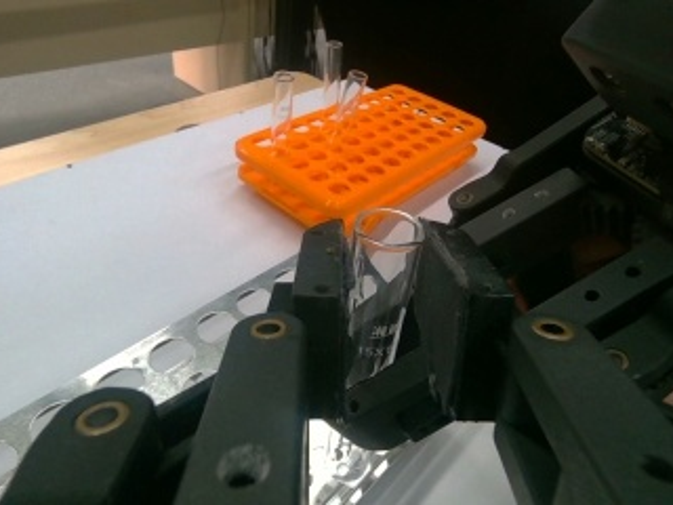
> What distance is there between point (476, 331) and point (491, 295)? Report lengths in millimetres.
7
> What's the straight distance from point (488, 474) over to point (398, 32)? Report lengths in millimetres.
1272
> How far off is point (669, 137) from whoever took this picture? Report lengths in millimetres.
120
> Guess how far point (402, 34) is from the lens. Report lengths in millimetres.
1269
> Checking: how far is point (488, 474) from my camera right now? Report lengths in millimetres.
239
